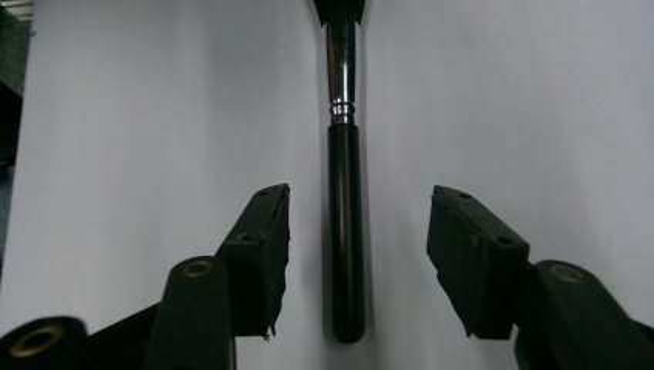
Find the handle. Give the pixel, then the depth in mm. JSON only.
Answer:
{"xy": [344, 232], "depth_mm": 120}

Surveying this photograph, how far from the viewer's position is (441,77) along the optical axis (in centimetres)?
14.0

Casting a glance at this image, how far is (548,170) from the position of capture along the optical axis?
0.418 feet

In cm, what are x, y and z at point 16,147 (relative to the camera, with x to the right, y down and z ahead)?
(-13.1, -1.6, 14.1)

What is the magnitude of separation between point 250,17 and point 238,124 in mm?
53

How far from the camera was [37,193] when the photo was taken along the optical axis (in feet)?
0.444

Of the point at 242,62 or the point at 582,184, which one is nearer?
the point at 582,184

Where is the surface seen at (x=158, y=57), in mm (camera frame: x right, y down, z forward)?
(-76, -57, 150)

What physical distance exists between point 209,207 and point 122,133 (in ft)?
0.170

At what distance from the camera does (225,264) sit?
0.221 ft

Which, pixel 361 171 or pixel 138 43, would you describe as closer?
pixel 361 171

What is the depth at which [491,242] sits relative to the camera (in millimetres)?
70

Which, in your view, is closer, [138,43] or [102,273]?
[102,273]

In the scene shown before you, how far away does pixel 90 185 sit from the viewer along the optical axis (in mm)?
136

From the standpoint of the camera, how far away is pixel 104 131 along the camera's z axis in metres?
0.142

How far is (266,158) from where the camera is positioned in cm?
13.5

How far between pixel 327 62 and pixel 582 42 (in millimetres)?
109

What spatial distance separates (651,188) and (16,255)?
0.242m
